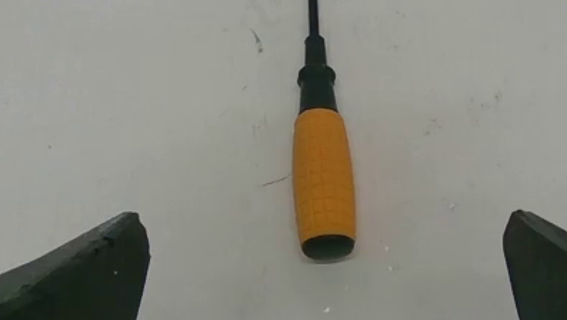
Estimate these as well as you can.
What's the camera's distance to the screwdriver at (323, 179)?

9 in

Can you tell how far pixel (334, 85) is from the camera?

10 in

In this photo, does pixel (357, 35) lie less than 8 in from the point the shot was taken from? (Y/N)

N

What is the distance between the camera and pixel (512, 202)?

9 in

Can you tell how far pixel (117, 182) is from the camera?

10 in

How far back from the lens is pixel (60, 197)?

10 in

